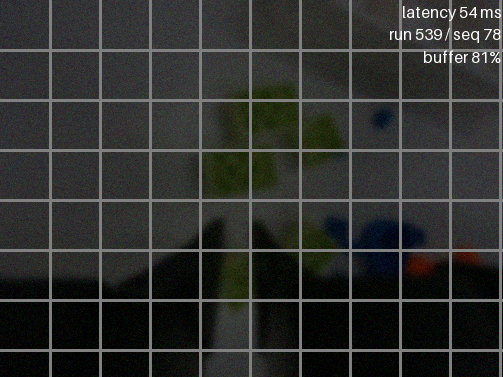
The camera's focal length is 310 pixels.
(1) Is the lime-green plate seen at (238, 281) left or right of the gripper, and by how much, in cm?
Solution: 0.4 left
